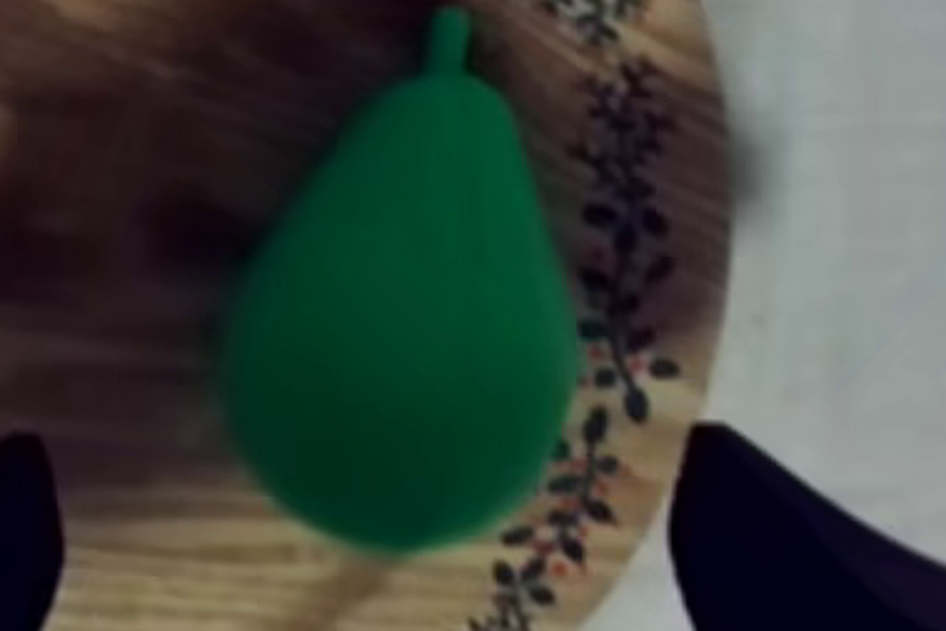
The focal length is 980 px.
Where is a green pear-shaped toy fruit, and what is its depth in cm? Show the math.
Pixel: (398, 355)
Opposite edges: (298, 512), (531, 175)
Apparent size = √((531 − 298)² + (512 − 175)²) = 410 px
True size ≈ 6.7 cm
Distance from the camera = focal length × true size / apparent size = 980 × 6.7 / 410 = 16.0 cm
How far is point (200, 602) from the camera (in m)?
0.206
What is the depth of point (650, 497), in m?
0.206
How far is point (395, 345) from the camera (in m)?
0.147
